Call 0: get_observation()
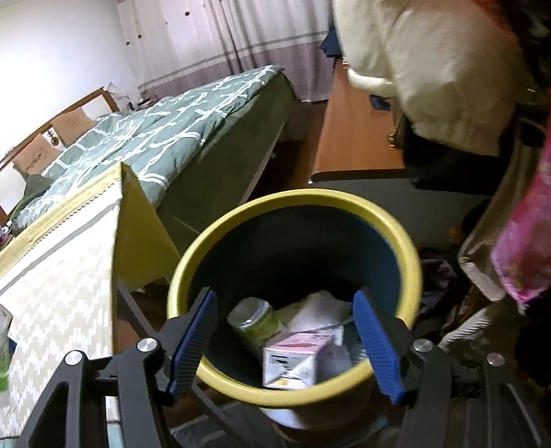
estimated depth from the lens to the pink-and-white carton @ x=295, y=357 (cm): 22
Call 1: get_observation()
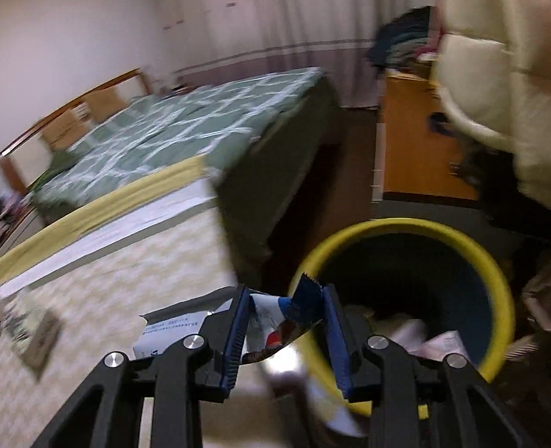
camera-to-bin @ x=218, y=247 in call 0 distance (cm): 31
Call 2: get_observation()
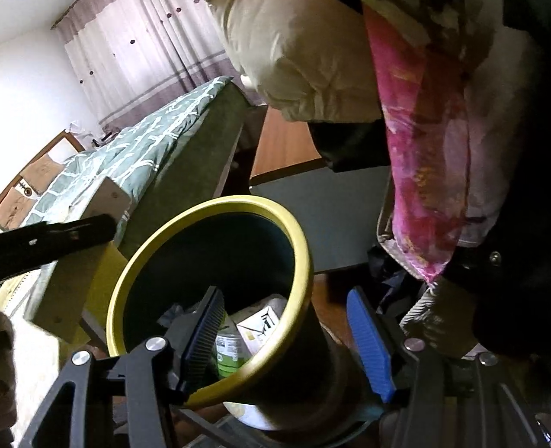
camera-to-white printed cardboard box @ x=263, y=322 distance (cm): 25
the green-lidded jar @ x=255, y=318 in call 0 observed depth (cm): 30
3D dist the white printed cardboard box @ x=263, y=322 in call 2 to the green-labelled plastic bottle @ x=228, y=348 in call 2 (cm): 8
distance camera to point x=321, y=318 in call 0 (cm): 35
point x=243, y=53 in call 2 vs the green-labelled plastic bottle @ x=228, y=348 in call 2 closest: point x=243, y=53 in call 2
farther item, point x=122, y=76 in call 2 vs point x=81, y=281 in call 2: point x=122, y=76 in call 2
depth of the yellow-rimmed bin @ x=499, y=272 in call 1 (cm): 22
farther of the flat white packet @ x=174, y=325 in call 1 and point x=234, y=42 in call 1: point x=234, y=42 in call 1
